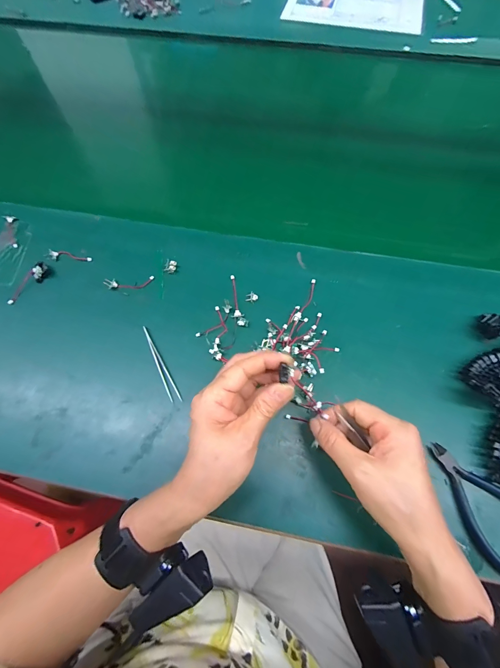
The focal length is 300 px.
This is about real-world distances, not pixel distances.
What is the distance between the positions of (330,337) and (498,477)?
21.4cm

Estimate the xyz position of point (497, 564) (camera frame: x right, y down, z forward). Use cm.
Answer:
(23.1, 21.5, 28.3)

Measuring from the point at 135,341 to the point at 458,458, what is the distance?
37.9cm

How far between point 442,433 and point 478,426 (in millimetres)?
44

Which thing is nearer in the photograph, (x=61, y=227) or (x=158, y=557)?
(x=158, y=557)

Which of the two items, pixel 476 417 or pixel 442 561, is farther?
pixel 476 417

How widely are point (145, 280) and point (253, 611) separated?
0.406m

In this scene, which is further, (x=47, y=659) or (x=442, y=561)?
(x=47, y=659)

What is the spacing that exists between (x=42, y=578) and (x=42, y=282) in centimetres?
33.3

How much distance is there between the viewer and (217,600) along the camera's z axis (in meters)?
0.343

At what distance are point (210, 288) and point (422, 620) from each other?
36.7 centimetres

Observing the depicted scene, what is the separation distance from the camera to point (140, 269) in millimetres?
411

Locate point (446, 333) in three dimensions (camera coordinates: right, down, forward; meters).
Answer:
(0.244, 0.000, 0.377)

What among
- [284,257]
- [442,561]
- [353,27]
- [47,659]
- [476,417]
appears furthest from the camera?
[353,27]

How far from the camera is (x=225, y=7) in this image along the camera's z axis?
30.78 inches

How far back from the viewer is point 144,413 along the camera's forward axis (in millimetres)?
340

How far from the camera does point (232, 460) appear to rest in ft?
0.772

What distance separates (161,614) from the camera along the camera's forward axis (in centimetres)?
25.0

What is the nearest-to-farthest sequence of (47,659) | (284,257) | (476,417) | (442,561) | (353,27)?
(442,561) → (47,659) → (476,417) → (284,257) → (353,27)

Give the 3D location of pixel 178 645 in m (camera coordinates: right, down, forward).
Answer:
(-0.072, 0.317, 0.309)

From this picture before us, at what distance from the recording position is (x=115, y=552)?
240 millimetres

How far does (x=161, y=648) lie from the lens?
1.007 ft

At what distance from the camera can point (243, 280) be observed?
0.400m
